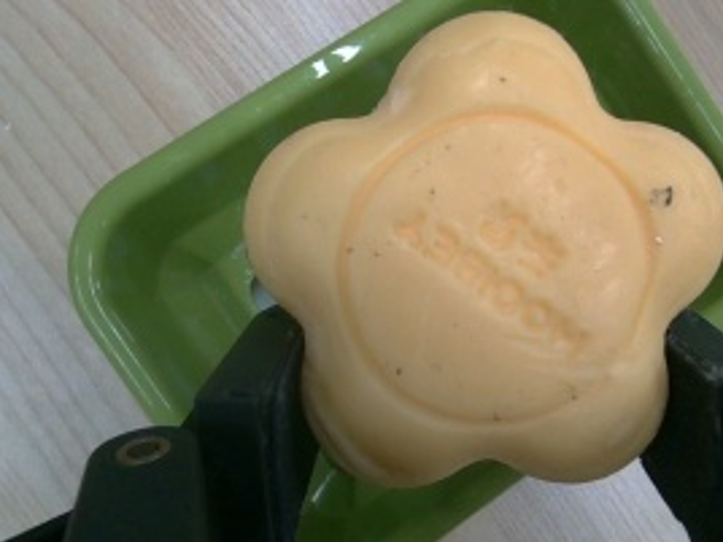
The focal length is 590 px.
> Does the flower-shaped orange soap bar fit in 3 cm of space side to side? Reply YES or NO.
NO
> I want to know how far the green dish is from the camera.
~12.2 cm
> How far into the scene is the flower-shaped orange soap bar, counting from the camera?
~6.5 cm
